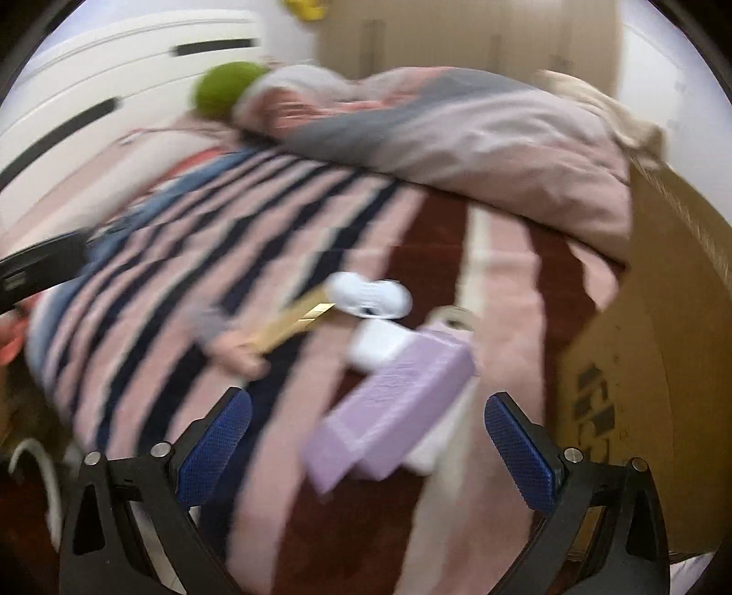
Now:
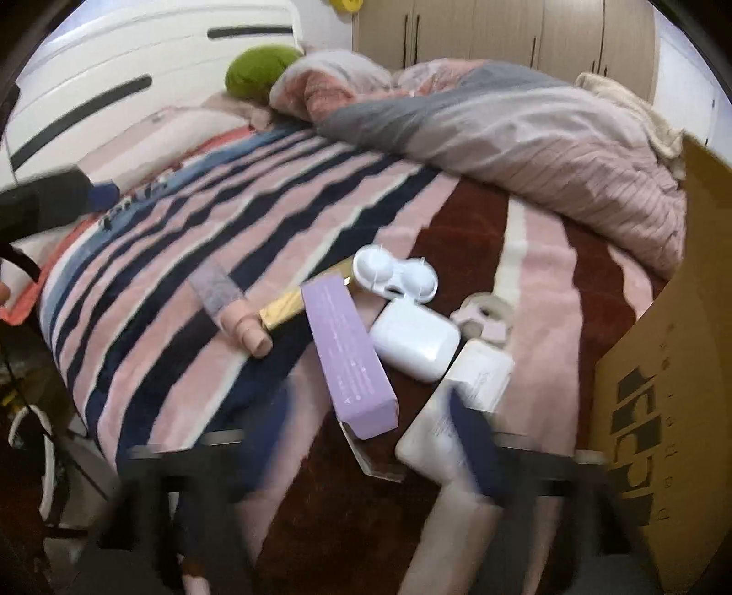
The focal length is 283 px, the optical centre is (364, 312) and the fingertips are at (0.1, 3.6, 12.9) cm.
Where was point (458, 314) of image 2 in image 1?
[426, 326]
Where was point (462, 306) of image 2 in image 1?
[430, 319]
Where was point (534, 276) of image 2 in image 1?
[498, 284]
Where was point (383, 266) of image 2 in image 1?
[356, 290]
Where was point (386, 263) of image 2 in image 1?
[359, 287]
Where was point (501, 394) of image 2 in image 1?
[469, 392]
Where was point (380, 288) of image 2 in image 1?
[355, 309]
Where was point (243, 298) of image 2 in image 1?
[232, 328]
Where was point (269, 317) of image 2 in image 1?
[259, 344]
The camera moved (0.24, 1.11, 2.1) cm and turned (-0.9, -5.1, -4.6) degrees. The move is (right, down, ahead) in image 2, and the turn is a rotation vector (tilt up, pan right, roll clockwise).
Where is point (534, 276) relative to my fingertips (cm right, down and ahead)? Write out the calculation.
Same point in image 1: (498, 284)
Lens distortion: too large to triangulate
Estimated depth ≈ 21.0 cm
Right of the camera ≈ 14.6 cm
Down from the camera ≈ -3.1 cm
From the fingertips = (right, down, depth) - fingertips = (14.6, -3.1, 21.0) - (0.1, 3.6, 12.9) = (14.5, -6.7, 8.1) cm
If I closed now, would that point be between the fingertips? no
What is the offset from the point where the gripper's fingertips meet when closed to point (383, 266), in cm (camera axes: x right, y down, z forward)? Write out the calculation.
Same point in image 1: (356, 290)
Lens distortion: small
Without the rotation = (356, 290) rotated by (0.9, 5.1, 4.6) degrees = (383, 286)
Disparity in y = 286 - 266 = 20 px
Pixels from centre = 286 - 312 = -26 px
Depth = (focal length * move down - pixels from centre * move ahead) / disparity = (283 * 1.11 - (-26) * 2.1) / 20 = (314.13 - (-54.6)) / 20 = 368.73 / 20 = 18.4 cm
Right of the camera = (x - centre x) * depth / focal length = (383 - 364) * 18.4 / 283 = 1.2 cm
Down from the camera = (y - centre y) * depth / focal length = (266 - 312) * 18.4 / 283 = -3.0 cm
From the fingertips = (right, down, depth) - fingertips = (1.2, -3.0, 18.4) - (0.1, 3.6, 12.9) = (1.1, -6.6, 5.5) cm
If I closed now, would that point be between the fingertips? no
